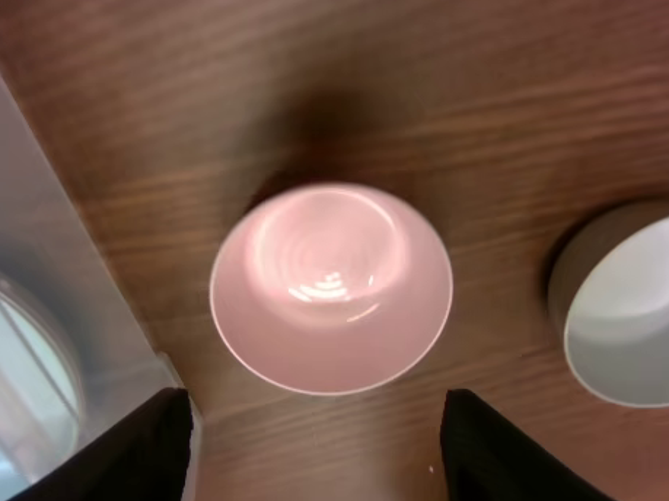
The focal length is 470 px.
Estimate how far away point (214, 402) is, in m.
0.317
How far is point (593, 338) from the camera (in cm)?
29.0
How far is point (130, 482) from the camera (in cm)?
6.9
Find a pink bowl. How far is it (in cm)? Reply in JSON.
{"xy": [333, 268], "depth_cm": 27.7}
